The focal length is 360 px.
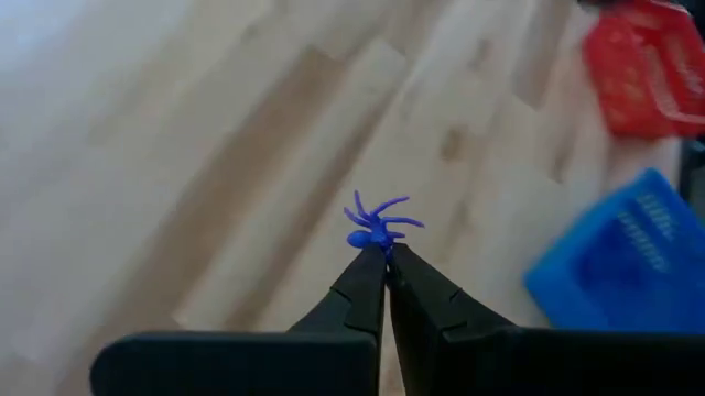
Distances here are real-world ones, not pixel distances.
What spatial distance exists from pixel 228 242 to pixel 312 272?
5.8cm

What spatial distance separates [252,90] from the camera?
270 mm

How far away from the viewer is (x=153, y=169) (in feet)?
0.76

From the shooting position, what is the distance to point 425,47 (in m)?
0.34

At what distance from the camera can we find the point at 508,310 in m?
0.28

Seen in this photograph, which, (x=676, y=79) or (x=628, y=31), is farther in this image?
(x=676, y=79)

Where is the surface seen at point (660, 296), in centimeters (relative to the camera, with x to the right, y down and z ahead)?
(27.9, 8.7, 32.2)

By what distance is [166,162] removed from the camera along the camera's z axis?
0.770 feet

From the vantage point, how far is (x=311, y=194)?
0.26 m

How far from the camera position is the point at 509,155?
33.0cm

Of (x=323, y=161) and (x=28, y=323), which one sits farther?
(x=323, y=161)

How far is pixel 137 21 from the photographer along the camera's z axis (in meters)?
0.26

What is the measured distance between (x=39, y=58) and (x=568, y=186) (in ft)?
1.42

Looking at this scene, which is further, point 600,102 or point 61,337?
point 600,102

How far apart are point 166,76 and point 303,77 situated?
9.9cm

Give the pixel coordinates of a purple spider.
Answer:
(378, 224)

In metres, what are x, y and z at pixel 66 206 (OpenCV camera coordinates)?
(-0.171, 0.003, 0.209)

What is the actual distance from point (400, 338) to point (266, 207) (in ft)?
0.59
